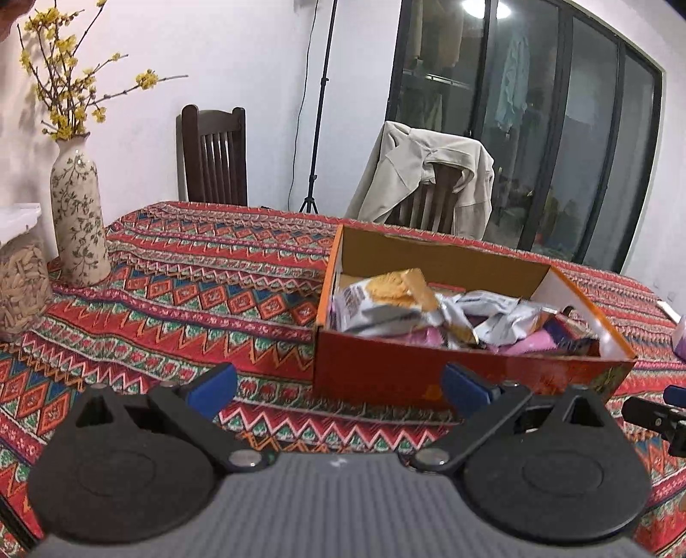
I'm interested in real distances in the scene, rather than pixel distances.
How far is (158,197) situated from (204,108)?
318mm

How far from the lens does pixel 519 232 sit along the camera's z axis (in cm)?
208.3

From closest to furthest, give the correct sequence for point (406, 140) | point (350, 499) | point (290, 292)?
point (350, 499) → point (290, 292) → point (406, 140)

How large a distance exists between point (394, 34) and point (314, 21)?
47.8 centimetres

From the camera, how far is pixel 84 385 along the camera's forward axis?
199mm

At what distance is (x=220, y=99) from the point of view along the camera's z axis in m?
0.829

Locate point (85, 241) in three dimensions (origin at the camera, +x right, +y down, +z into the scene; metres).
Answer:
(-0.311, -0.054, 0.299)

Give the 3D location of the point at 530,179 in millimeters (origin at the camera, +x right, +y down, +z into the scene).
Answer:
(1370, -765, 1915)

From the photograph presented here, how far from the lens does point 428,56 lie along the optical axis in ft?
5.321

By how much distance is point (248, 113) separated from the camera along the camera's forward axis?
42.05 inches

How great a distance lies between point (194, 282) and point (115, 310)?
0.361ft

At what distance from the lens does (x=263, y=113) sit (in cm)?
120.3

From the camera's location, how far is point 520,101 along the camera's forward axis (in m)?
1.738

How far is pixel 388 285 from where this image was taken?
27.1 centimetres

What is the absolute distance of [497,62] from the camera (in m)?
1.604

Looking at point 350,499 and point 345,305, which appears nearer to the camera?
point 350,499

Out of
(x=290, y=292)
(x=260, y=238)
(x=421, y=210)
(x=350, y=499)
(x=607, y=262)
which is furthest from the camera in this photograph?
(x=607, y=262)

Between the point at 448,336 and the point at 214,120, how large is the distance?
0.878 metres

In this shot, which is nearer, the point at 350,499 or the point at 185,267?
the point at 350,499

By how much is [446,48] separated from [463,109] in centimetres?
44.1

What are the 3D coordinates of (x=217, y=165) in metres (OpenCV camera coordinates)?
(-0.375, -0.368, 0.886)

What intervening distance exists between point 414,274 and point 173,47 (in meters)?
0.741

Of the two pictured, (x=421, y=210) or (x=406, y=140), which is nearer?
(x=406, y=140)
